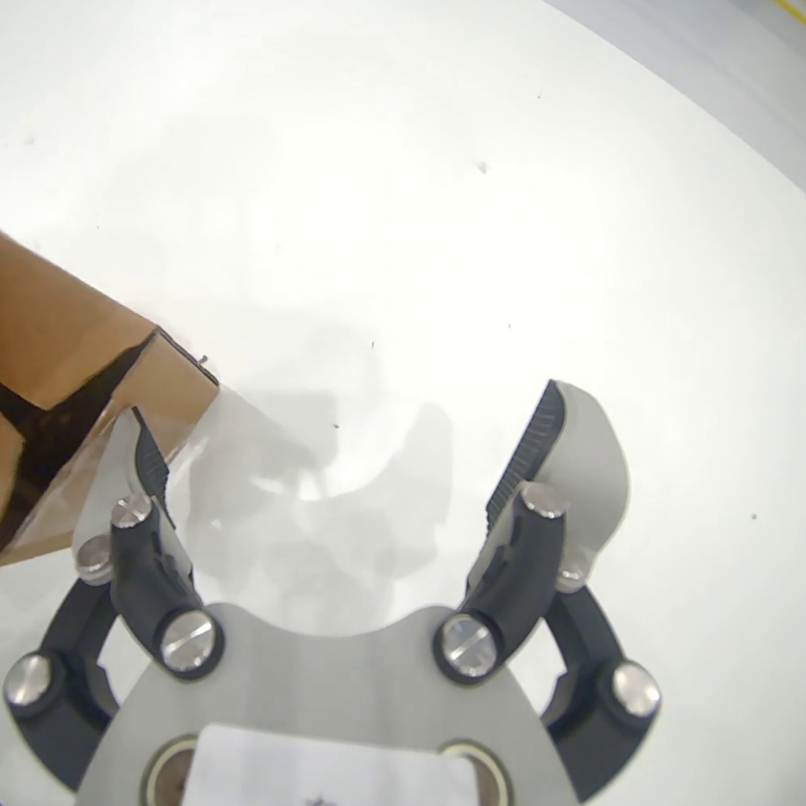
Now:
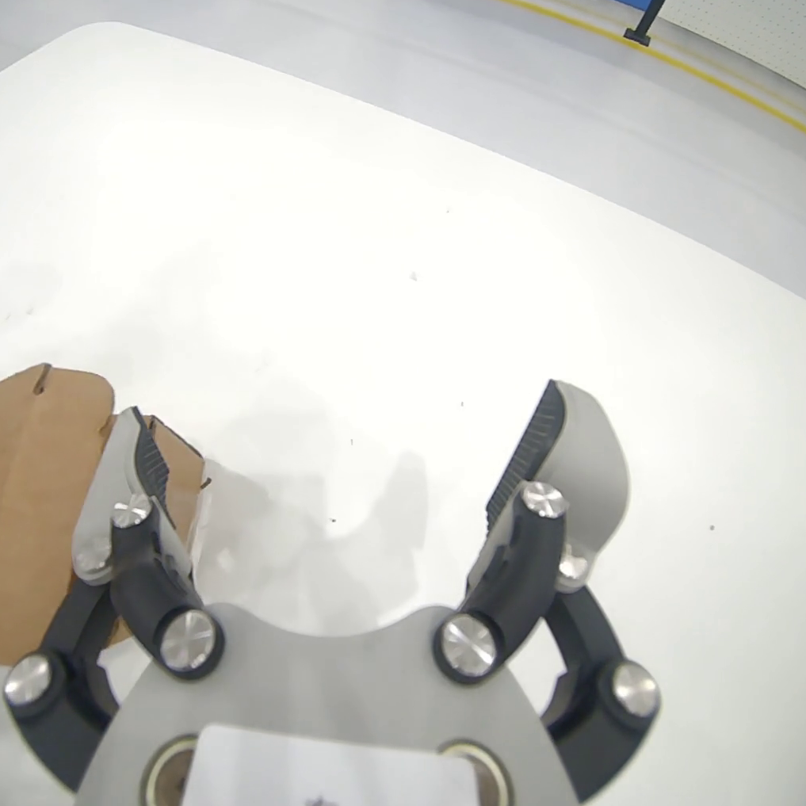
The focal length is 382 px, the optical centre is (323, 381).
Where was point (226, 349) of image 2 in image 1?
[248, 241]
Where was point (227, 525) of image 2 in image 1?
[224, 436]
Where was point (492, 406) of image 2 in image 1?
[545, 353]
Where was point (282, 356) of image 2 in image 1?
[311, 258]
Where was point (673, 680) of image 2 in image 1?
[673, 677]
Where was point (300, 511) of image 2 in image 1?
[305, 434]
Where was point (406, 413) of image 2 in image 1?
[444, 345]
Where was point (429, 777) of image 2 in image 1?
on the gripper
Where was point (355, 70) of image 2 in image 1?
out of view
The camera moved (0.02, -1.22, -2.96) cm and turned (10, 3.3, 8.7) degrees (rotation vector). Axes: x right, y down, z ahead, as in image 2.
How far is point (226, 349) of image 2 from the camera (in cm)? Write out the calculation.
In image 1: (248, 241)
Lens distortion: small
Corrected for the turn = (248, 241) rotated by (-10, -3.3, -8.7) degrees = (214, 325)
Shift in y = 325 - 349 = -24 px
Pixels from centre = 325 - 381 = -56 px
Depth = (focal length * move down - pixels from centre * move ahead) / shift = (382 * (-1.22) - (-56) * (-2.96)) / (-24) = (-466.04 - 165.76) / (-24) = -631.8 / (-24) = 26.3 cm
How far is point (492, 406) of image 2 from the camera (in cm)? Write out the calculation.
In image 1: (545, 353)
Lens distortion: small
Corrected for the turn = (545, 353) rotated by (-10, -3.3, -8.7) degrees = (514, 389)
Shift in x = 514 - 492 = 22 px
Pixels from centre = 514 - 323 = 191 px
Depth = (focal length * move right - pixels from centre * move ahead) / shift = (382 * 0.02 - 191 * (-2.96)) / 22 = (7.64 - (-565.36)) / 22 = 573 / 22 = 26.0 cm
